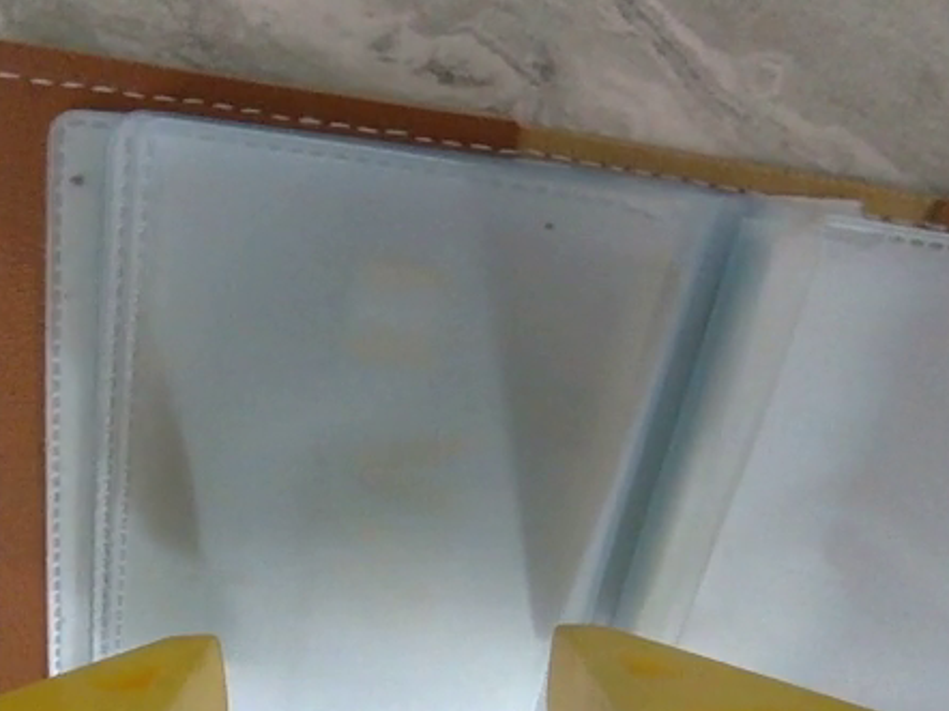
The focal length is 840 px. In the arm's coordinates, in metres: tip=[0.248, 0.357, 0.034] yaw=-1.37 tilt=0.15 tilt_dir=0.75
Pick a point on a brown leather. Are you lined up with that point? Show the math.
Brown leather: at (16, 89)
Where the gripper would land: (394, 608)
Error right in the picture ≈ -0.041 m
Error up in the picture ≈ 0.063 m
Picture right, in the arm's axes = (cos(yaw), sin(yaw)) = (cos(-1.37), sin(-1.37)) = (0.199, -0.980)
Picture up, in the arm's axes = (-sin(yaw), cos(yaw)) = (0.980, 0.199)
Move = error right * picture right + error up * picture up = -0.041 * (0.199, -0.980) + 0.063 * (0.980, 0.199) = (0.054, 0.053) m
New position = tip + move = (0.248, 0.357) + (0.054, 0.053) = (0.302, 0.410) m
Length of the move = sqrt(0.054^2 + 0.053^2) = 0.076 m
Lined up (within 0.02 m)? 0.076 >= 0.02, so no
